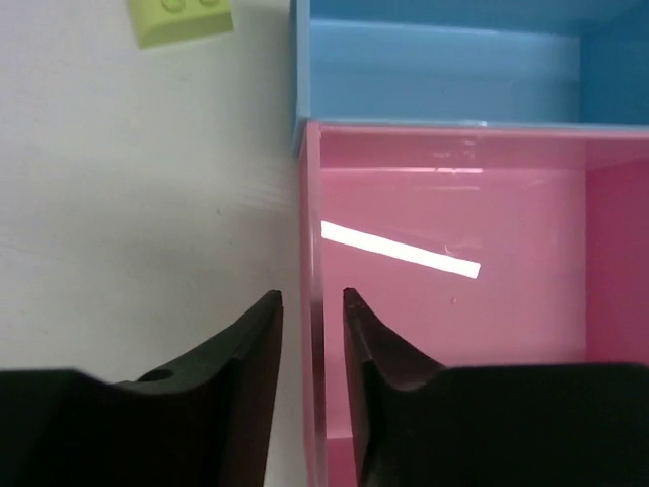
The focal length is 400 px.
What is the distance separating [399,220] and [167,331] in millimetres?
133

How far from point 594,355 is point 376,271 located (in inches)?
5.40

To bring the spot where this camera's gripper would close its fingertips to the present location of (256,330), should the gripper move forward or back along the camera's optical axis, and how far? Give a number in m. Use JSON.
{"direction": "back", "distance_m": 0.048}

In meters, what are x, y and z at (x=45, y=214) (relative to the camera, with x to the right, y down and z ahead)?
(-0.137, -0.015, 0.193)

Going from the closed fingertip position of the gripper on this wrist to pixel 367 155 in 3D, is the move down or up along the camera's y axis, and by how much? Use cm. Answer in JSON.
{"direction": "up", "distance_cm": 6.3}

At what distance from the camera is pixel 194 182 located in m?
0.20

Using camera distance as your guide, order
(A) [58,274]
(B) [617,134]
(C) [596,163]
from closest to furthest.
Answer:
(B) [617,134]
(A) [58,274]
(C) [596,163]

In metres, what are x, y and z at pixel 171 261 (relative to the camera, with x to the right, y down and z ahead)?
(-0.078, 0.007, 0.202)

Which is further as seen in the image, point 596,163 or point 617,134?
point 596,163

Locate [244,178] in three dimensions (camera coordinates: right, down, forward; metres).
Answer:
(-0.042, -0.035, 0.206)

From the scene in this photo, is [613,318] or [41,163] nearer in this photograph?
[41,163]

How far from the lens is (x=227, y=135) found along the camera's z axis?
0.672ft

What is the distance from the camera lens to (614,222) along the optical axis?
0.708 feet

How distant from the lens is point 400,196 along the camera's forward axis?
8.57 inches

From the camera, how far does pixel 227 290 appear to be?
20.6 centimetres

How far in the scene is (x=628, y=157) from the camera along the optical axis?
0.655ft

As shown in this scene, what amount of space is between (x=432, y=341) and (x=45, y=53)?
0.24m

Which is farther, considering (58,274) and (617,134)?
(58,274)

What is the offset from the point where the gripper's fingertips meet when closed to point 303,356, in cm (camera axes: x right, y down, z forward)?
(-0.7, 3.9, 6.2)

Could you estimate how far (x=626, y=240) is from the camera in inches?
8.24

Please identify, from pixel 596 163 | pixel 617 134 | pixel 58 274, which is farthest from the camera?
pixel 596 163

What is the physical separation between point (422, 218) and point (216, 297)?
0.385 ft

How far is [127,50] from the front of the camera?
197mm

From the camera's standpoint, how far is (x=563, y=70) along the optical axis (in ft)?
0.75

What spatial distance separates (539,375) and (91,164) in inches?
8.51

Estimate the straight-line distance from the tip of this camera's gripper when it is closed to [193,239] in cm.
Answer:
8.6

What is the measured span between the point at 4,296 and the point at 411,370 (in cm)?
20.7
